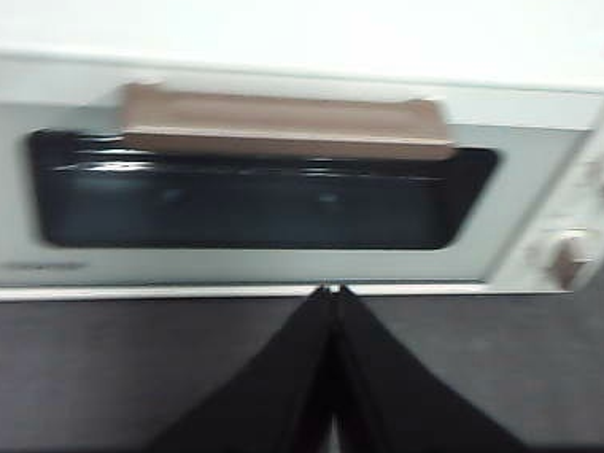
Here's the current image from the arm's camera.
right of the claw: the oven? Return JSON.
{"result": false}
How far must you still advance to be level with the oven? Report lengths in mm. Return JSON.
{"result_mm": 184}
